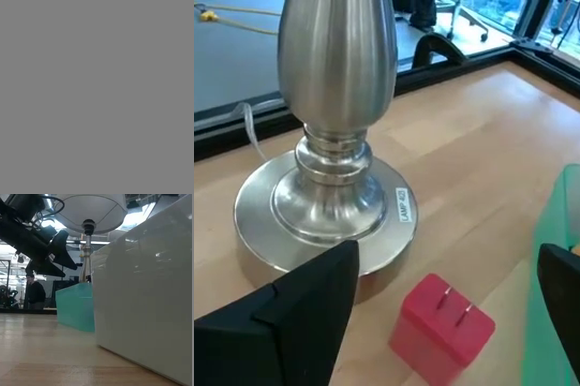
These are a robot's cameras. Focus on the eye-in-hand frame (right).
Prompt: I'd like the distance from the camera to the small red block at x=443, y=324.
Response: 6.9 in.

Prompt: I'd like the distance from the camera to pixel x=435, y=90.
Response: 18.3 in.

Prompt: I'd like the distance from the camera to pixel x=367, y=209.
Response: 9.2 in.

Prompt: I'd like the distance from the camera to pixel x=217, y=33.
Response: 90.2 in.

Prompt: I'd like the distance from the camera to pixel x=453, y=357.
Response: 6.7 in.

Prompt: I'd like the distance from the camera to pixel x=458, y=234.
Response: 11.5 in.

